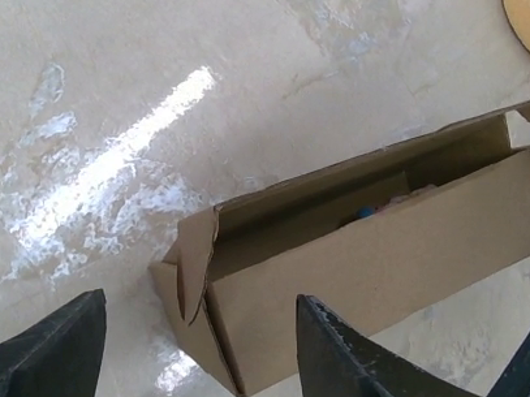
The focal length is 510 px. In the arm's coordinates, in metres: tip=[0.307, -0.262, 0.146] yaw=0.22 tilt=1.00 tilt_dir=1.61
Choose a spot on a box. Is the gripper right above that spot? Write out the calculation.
Box: pixel (483, 190)
Where the gripper would land: (143, 298)
Offset right in the picture ≈ 0.144 m
Offset up in the picture ≈ 0.050 m
Picture right, in the arm's axes = (cos(yaw), sin(yaw)) = (cos(0.22), sin(0.22)) = (0.976, 0.218)
Picture up, in the arm's axes = (-sin(yaw), cos(yaw)) = (-0.218, 0.976)
Move = offset right × picture right + offset up × picture up = 0.144 × (0.976, 0.218) + 0.050 × (-0.218, 0.976) = (0.130, 0.080) m
Target = tip + move = (0.307, -0.262) + (0.130, 0.080) = (0.437, -0.182) m
Distance to move = √(0.130² + 0.080²) = 0.153 m
Lined up (within 0.02 m)? 0.153 ≥ 0.02, so no
